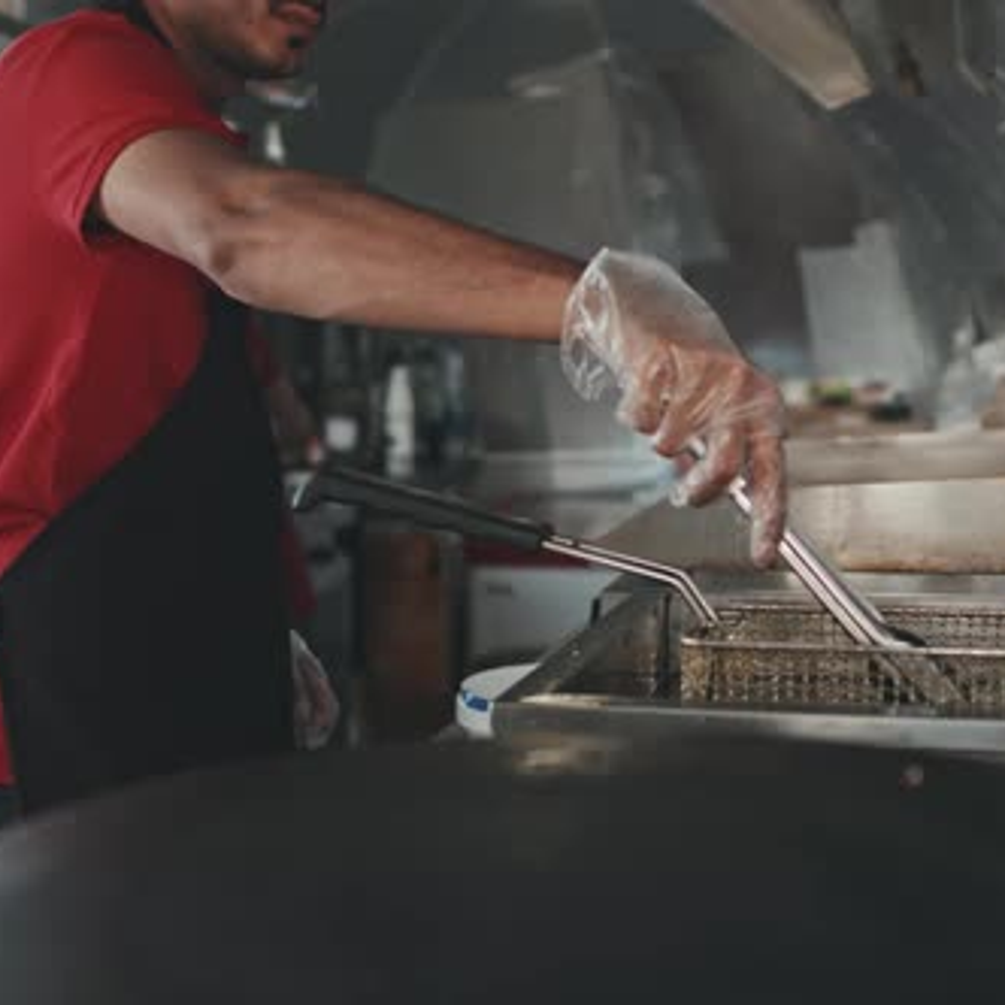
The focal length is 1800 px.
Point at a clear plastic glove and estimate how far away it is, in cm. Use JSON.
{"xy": [679, 385], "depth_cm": 104.3}
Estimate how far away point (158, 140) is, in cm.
110.8
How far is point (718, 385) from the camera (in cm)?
104.5
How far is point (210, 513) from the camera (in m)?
1.35
